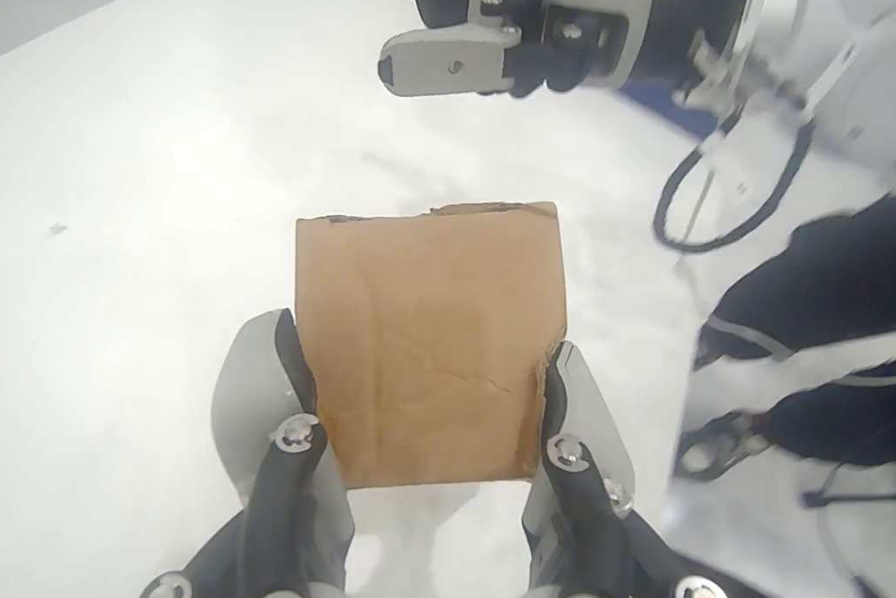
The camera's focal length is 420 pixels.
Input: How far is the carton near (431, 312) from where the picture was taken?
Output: I'd say 12.2 centimeters.
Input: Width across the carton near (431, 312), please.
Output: The carton near (431, 312): about 7.7 centimeters.
